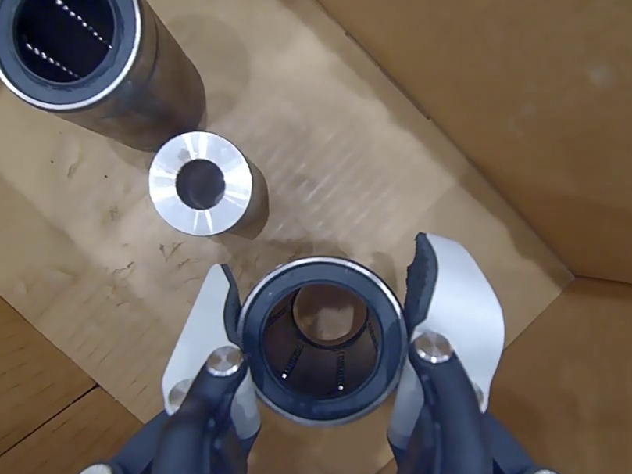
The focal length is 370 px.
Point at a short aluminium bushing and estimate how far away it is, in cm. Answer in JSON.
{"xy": [201, 182], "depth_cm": 14.0}
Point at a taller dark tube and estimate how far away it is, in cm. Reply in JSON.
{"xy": [63, 36], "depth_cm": 12.7}
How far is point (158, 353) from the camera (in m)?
0.190
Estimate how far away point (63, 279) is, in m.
0.185
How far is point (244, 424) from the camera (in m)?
0.087
